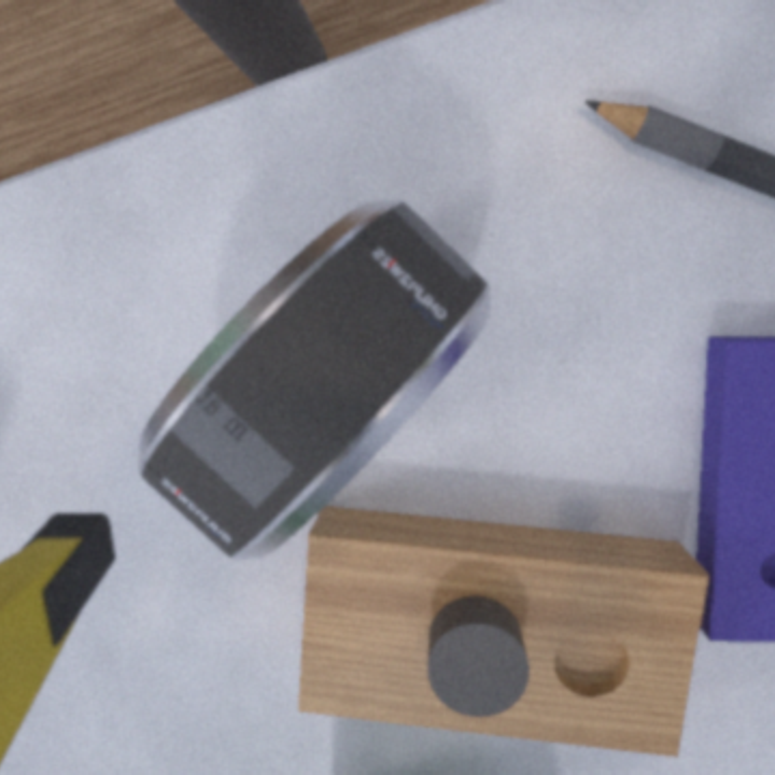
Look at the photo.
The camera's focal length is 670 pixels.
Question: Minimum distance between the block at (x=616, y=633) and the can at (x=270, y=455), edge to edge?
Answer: 0.010 meters

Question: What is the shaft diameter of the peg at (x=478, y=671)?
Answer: 0.026 meters

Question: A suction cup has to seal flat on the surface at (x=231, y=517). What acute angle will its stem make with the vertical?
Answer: 33 degrees

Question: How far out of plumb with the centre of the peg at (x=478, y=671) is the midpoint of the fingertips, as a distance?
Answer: 0.060 meters

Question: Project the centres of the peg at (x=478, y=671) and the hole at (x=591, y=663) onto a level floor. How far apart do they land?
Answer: 0.032 meters

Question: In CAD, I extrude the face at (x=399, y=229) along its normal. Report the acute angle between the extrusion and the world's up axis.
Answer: 63 degrees

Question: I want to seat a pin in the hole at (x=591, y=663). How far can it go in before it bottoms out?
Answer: 0.006 meters

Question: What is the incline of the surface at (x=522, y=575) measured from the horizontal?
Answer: 0 degrees

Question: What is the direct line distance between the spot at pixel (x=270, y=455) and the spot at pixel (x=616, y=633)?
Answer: 0.118 meters

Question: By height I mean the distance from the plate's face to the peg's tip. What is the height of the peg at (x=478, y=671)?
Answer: 0.015 meters

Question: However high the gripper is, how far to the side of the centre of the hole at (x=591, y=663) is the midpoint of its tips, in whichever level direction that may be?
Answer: 0.076 meters

